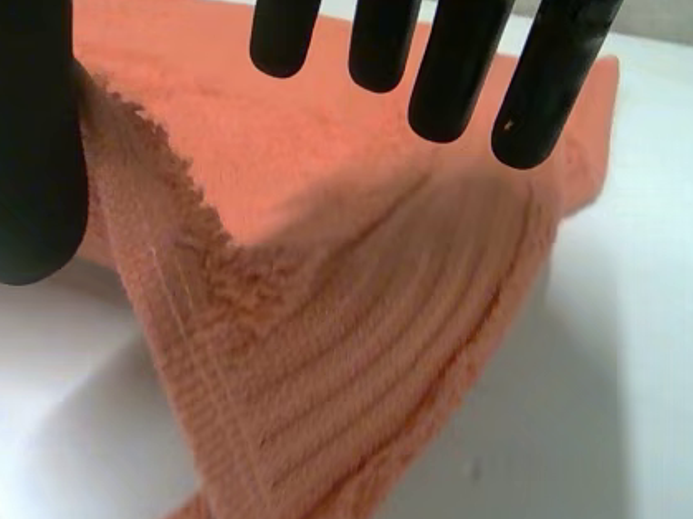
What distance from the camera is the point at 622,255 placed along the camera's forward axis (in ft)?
1.055

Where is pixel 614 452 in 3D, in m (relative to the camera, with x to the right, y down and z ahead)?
(0.092, 0.066, 0.238)

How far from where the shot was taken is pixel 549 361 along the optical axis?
0.267m

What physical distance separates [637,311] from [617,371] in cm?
3.9

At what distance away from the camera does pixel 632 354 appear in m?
0.274

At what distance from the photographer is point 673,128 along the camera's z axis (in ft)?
1.385

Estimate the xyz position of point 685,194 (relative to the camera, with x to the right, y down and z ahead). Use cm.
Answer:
(18.4, -3.6, 36.8)

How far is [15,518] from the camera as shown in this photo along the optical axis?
20.3 centimetres

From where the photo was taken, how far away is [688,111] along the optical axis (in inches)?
17.42

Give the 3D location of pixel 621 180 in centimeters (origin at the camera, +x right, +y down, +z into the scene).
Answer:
(15.1, -4.4, 37.0)

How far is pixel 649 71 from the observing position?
19.22 inches

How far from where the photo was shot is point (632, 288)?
30.4 centimetres

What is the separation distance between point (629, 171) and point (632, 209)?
1.42 inches

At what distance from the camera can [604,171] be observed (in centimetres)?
37.4
